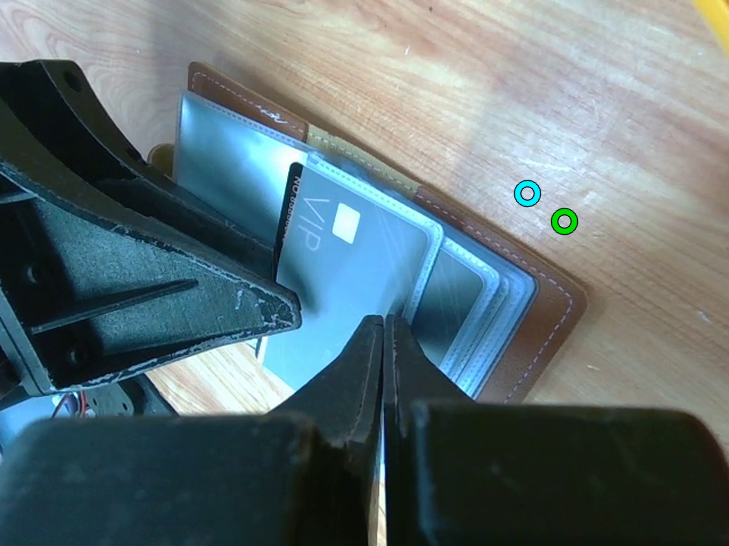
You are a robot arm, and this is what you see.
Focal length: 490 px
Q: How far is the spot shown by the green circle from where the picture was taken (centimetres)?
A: Approx. 12.1 centimetres
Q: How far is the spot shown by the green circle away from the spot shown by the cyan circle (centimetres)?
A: Approx. 1.2 centimetres
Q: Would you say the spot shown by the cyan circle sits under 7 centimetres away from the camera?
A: Nope
